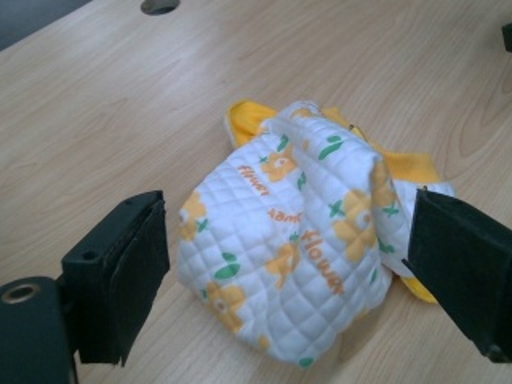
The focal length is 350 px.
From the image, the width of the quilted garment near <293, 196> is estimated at 11 cm.
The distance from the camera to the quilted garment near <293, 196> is 20 cm.
